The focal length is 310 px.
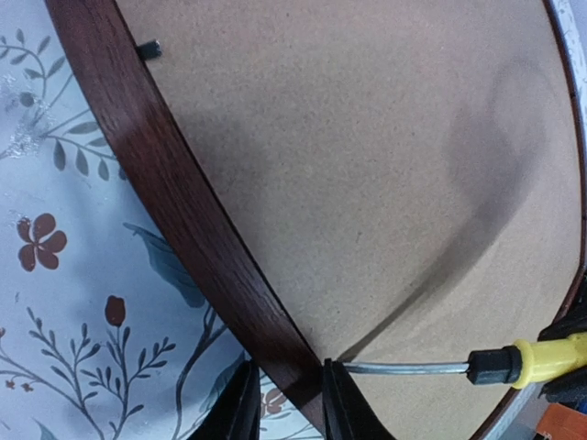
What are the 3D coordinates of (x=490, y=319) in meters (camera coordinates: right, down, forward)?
(0.119, 0.062, 0.154)

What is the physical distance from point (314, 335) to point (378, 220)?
45 millimetres

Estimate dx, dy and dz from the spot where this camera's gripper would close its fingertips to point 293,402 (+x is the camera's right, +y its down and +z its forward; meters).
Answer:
(0.001, 0.014, 0.004)

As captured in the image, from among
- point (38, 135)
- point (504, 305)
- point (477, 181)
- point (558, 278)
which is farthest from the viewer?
point (558, 278)

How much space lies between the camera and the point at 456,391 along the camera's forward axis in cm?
15.3

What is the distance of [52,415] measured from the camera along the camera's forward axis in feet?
0.228

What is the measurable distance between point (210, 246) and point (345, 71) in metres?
0.067

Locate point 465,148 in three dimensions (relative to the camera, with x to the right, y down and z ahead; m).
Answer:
(0.077, -0.029, 0.121)

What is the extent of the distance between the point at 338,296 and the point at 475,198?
0.083 m

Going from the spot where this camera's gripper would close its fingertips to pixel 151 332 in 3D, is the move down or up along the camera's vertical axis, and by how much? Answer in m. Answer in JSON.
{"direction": "up", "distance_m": 0.017}

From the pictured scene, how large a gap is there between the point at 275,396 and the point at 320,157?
0.089 metres

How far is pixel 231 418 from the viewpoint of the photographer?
61mm

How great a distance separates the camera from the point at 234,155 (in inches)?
3.18

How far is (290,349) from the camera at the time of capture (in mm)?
92

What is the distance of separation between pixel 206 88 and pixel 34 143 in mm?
50

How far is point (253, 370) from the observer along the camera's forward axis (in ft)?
0.285

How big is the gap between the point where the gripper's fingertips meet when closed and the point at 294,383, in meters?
0.005

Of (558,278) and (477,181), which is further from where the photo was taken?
(558,278)

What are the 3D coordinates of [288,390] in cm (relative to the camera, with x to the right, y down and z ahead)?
(-0.1, 6.0, 9.5)

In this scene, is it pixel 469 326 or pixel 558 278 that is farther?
pixel 558 278

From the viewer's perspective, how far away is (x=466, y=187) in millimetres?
124

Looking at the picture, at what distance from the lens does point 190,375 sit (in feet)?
0.295

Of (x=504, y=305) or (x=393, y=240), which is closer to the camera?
(x=393, y=240)

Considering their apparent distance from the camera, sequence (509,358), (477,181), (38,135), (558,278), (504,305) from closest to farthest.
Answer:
(38,135), (509,358), (477,181), (504,305), (558,278)

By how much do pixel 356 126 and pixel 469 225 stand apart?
3.03 inches

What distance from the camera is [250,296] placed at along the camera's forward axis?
0.278 ft

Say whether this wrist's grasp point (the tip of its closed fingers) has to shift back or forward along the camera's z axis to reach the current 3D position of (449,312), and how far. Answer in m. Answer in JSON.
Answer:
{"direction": "forward", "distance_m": 0.038}
